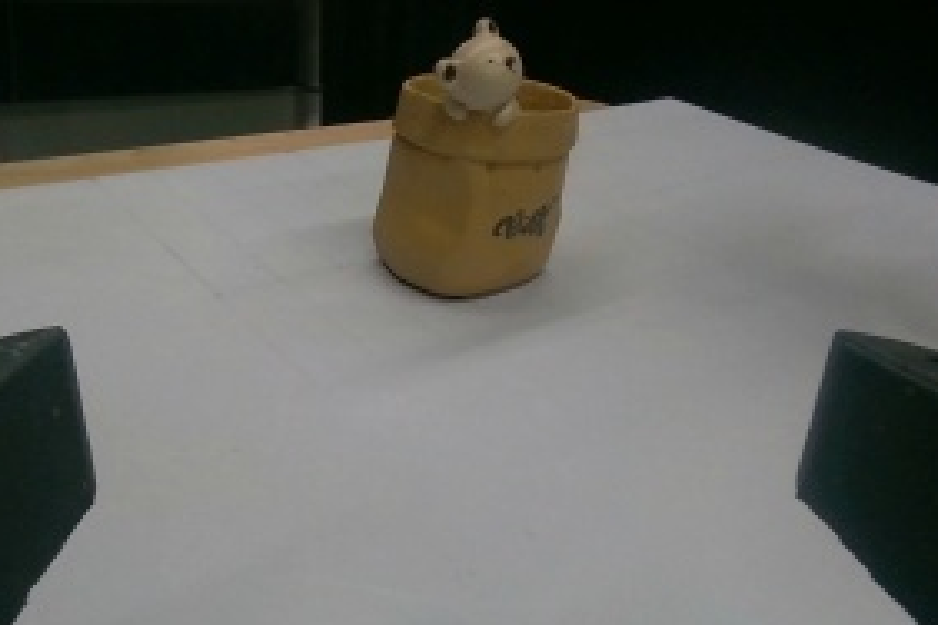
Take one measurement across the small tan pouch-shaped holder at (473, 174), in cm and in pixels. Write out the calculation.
Actual span ≈ 7.3 cm
Edges: (451, 294), (487, 115)
Span in pixels = sqrt((487 - 451)^2 + (294 - 115)^2) = 183 px
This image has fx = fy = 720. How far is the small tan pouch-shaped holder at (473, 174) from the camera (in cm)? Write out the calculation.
Depth = focal length * actual span / span in pixels = 720 * 7.3 / 183 = 28.7 cm
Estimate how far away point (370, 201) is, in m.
0.40
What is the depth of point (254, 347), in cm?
27.0
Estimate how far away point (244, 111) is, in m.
1.78
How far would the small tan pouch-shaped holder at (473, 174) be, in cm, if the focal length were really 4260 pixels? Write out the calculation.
Depth = focal length * actual span / span in pixels = 4260 * 7.3 / 183 = 169.9 cm
